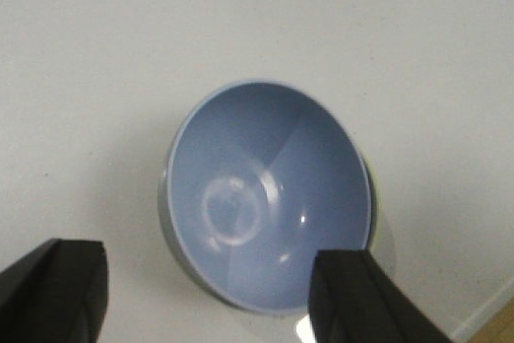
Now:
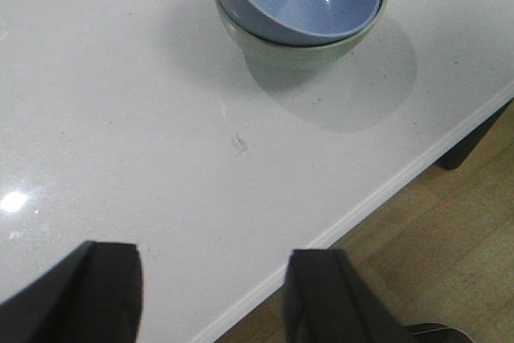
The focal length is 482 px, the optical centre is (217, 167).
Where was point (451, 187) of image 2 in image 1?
hidden
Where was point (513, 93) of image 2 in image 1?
[492, 314]
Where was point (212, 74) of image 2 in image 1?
[154, 271]
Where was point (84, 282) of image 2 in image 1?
on the gripper
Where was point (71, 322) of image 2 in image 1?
on the gripper
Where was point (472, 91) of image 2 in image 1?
[450, 310]
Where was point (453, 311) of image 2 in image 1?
hidden
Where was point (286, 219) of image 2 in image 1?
out of view
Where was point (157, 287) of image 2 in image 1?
out of view
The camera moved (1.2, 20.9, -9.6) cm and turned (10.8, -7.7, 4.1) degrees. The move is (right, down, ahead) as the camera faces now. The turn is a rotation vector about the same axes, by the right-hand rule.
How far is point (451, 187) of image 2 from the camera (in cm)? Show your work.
In image 1: hidden, so can't triangulate
Depth ≈ 115.8 cm
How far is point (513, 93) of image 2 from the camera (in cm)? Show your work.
In image 1: (492, 314)
Lens distortion: small
Without the rotation = (492, 314) rotated by (-10.8, 7.7, -4.1) degrees = (630, 415)
Shift in y = 415 - 93 = 322 px
Pixels from centre = 415 - 167 = 248 px
Depth = (focal length · move down - pixels from centre · move ahead) / shift = (482 · 20.9 - 248 · (-9.6)) / 322 = (10073.8 - (-2380.8)) / 322 = 12454.6 / 322 = 38.7 cm
